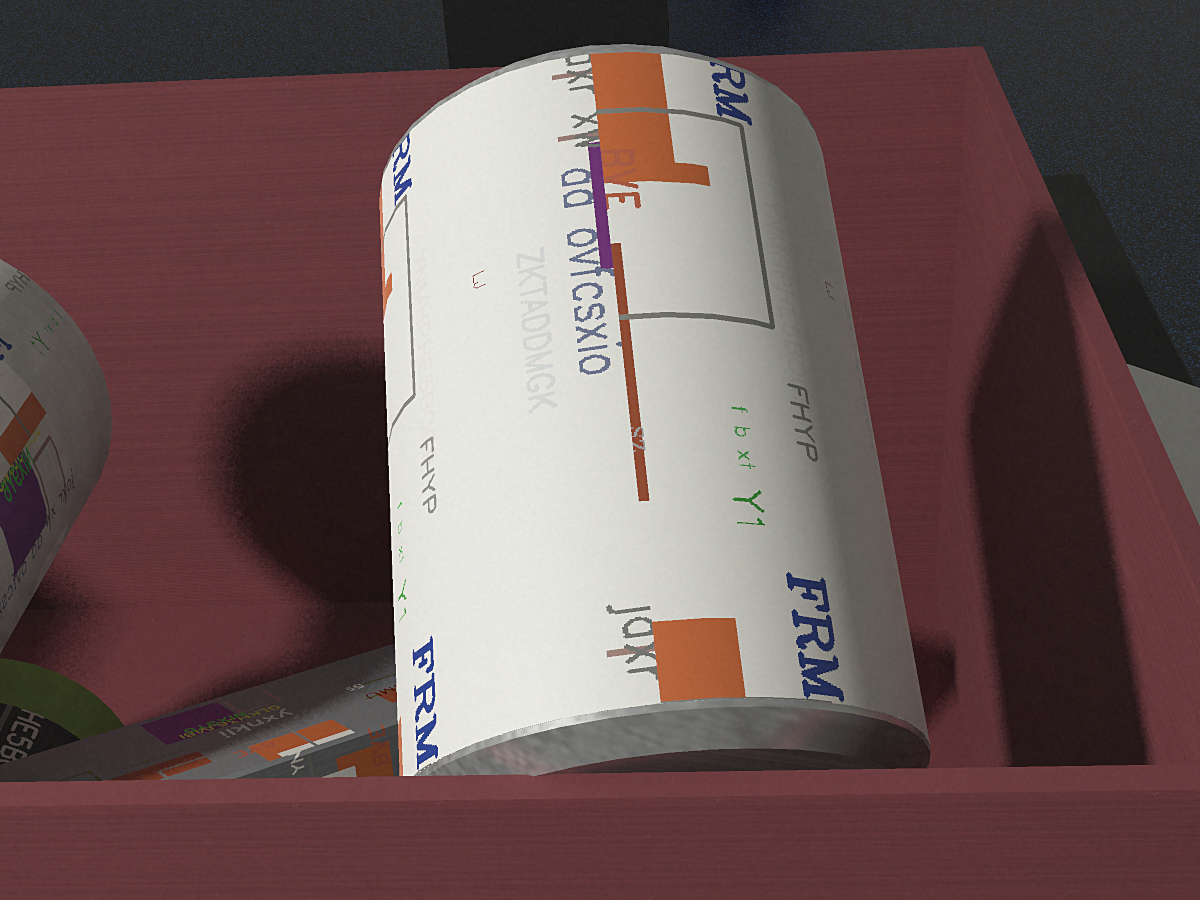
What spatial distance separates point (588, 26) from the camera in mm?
2413

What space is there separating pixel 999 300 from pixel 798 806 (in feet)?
0.67

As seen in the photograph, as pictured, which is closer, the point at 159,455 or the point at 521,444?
the point at 521,444

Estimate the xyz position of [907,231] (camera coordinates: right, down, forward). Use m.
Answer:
(0.081, -0.058, 0.440)

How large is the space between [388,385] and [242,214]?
207 millimetres

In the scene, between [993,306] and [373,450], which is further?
[373,450]

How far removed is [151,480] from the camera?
19.40 inches

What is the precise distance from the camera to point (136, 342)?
467 mm

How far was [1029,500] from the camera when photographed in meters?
0.35

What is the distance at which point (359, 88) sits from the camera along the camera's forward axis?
0.42 metres

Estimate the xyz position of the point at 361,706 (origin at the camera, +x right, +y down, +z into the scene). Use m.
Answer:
(-0.050, 0.053, 0.347)

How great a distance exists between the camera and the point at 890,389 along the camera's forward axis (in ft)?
1.53

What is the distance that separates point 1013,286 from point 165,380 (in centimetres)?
24.1

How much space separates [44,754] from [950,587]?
24.9cm

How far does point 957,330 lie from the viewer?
443 mm

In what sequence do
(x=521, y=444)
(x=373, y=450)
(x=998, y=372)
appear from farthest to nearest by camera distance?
(x=373, y=450) > (x=998, y=372) > (x=521, y=444)

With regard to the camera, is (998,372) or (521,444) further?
(998,372)

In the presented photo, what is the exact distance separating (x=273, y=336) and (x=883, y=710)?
0.947 feet

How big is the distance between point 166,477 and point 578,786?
0.31 m

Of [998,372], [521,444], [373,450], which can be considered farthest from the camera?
[373,450]

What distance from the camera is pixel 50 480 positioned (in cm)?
33.7

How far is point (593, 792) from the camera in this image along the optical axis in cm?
20.4

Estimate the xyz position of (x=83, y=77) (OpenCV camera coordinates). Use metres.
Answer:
(-0.889, -0.641, 2.877)
